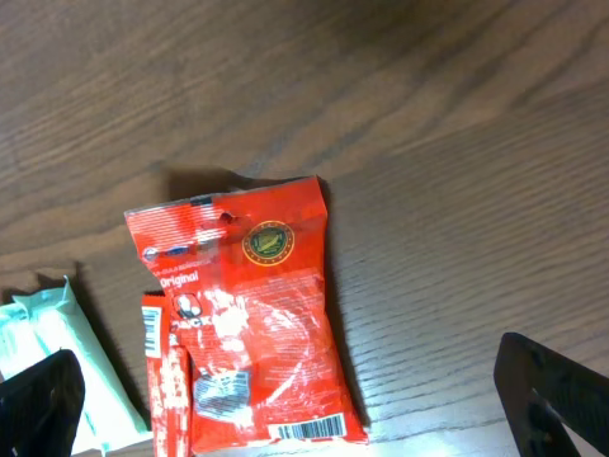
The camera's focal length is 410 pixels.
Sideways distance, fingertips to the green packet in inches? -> left by 6.4
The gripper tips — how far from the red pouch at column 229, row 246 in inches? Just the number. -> 5.6
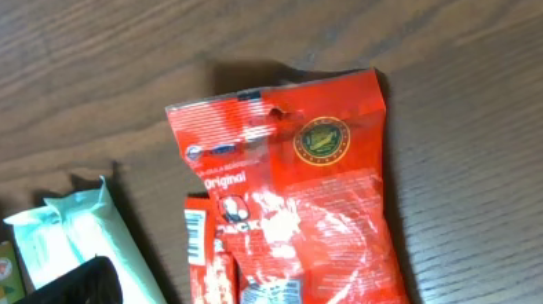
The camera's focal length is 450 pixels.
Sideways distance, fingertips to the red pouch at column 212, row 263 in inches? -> left by 2.9
